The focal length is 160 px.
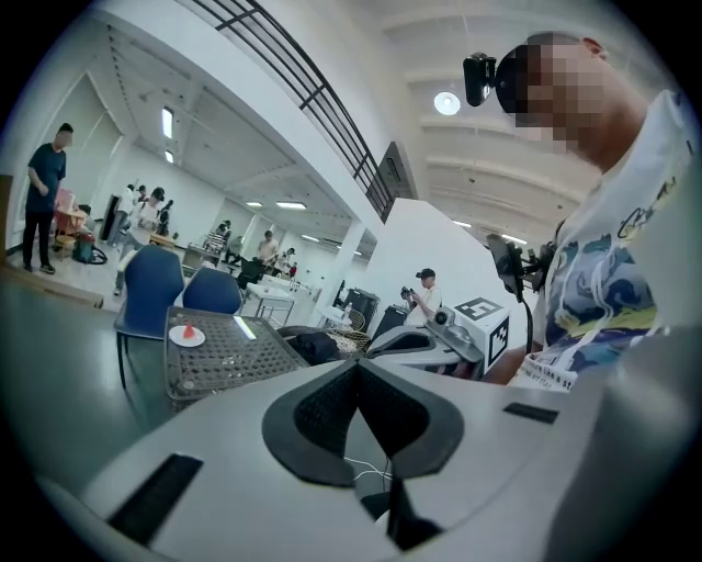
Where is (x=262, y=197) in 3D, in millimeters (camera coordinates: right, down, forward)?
(-2735, -2426, 4344)

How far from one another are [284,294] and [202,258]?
98.95 inches

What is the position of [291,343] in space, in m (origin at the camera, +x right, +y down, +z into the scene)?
(-0.462, 0.484, 1.138)

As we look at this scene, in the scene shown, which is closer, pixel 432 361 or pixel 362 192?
pixel 432 361

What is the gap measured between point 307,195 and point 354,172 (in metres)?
1.281

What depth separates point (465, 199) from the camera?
5.275 metres

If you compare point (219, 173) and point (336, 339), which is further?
point (219, 173)

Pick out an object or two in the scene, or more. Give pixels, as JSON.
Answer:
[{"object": "slice", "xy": [187, 332]}]

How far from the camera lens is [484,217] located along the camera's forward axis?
5.534 meters

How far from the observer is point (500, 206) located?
460.1cm

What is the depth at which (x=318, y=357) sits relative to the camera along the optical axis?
1.088m

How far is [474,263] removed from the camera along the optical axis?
2882 mm

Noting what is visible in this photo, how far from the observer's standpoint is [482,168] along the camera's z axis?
3.821 metres

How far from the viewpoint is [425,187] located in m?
5.282

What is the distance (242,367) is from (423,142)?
6417 mm

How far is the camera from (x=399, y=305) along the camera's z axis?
328.4 centimetres

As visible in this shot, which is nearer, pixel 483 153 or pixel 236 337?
pixel 236 337

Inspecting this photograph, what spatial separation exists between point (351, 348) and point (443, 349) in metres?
1.639
